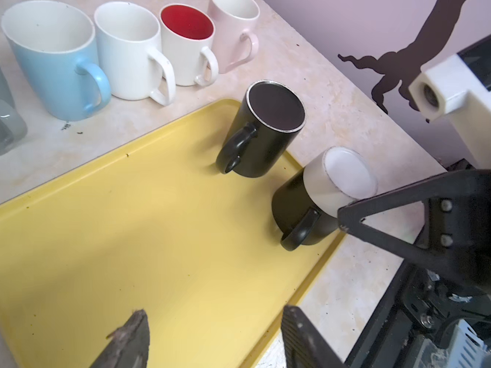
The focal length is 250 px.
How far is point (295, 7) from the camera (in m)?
0.674
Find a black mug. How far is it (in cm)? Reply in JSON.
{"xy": [268, 122], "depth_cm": 28.0}
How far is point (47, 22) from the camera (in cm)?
27.9
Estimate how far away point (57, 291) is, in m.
0.234
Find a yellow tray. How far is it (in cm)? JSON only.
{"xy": [153, 233], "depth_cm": 28.3}
